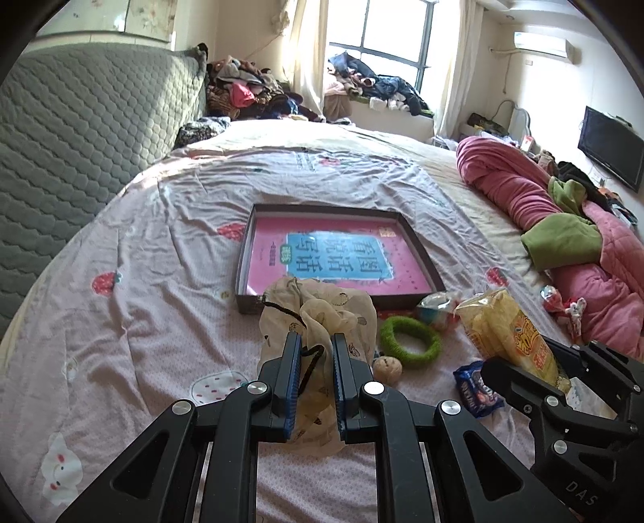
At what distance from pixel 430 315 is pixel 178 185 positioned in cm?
64.1

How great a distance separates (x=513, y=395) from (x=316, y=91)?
8.725 feet

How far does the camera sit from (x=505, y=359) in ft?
0.33

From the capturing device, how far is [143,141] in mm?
674

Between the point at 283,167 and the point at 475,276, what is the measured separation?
575 millimetres

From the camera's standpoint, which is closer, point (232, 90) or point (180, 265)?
point (180, 265)

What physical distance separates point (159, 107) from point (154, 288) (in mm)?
971

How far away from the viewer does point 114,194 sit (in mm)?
550

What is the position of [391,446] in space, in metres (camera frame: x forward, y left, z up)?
(0.054, -0.020, -0.046)

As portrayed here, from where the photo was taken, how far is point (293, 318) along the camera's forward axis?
13.1cm

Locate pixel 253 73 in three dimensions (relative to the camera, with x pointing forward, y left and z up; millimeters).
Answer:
(1392, 499, 1562)

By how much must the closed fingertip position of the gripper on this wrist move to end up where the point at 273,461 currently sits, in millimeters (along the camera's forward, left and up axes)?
(51, 41, -138)

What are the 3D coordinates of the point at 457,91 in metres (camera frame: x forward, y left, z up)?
(1.984, -1.653, 2.180)

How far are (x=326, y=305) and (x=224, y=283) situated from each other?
260 mm

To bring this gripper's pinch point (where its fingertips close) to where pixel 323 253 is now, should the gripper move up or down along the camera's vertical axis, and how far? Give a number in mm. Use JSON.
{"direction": "up", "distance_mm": 73}

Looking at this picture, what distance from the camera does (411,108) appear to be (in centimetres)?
226.0

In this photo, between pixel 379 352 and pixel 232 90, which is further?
pixel 232 90

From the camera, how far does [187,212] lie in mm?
464

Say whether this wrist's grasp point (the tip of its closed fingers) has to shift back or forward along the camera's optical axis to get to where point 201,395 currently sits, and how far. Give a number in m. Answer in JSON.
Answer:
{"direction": "forward", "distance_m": 0.087}

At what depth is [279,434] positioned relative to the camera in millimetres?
66

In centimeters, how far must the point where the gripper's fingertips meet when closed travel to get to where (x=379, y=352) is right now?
18.8

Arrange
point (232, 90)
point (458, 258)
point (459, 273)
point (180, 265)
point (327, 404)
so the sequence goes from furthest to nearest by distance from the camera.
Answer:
point (232, 90) > point (458, 258) > point (459, 273) > point (180, 265) > point (327, 404)

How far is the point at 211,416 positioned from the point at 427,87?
3787 mm

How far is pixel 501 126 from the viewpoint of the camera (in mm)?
2128

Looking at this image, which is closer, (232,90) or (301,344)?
(301,344)

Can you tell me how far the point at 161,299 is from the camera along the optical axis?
0.30 m

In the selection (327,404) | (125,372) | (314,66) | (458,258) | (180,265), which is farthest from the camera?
(314,66)
